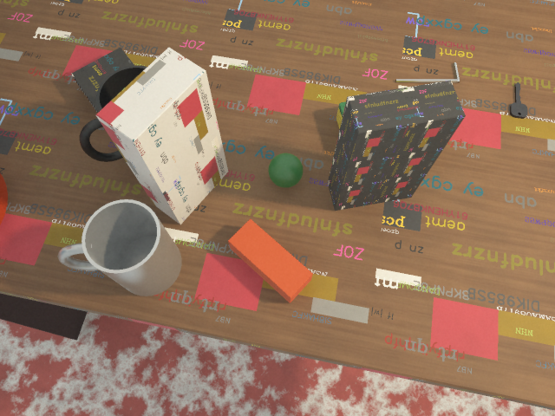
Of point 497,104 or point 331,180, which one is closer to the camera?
point 331,180

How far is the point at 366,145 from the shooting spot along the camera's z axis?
38.9 centimetres

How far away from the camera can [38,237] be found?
510 mm

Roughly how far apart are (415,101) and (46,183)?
424 mm

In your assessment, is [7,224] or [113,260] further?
[7,224]

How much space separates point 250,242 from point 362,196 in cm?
13.2

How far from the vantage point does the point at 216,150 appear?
47.9cm

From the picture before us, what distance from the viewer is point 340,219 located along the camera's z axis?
517mm

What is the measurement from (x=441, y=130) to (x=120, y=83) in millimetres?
325

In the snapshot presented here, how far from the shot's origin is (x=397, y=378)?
1.304 metres

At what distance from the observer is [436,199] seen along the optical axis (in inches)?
20.74

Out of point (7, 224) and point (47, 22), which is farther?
point (47, 22)

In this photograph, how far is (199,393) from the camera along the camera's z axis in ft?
4.230

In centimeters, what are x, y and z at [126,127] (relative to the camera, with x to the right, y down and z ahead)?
(-11.7, -6.2, 35.2)

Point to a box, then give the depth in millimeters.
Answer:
(168, 133), 382 millimeters

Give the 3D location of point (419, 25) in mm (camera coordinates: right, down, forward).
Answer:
(197, -253, 628)

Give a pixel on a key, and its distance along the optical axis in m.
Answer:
(518,105), 0.573 m

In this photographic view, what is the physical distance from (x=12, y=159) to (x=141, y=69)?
0.215 meters

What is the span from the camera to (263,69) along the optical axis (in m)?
0.600
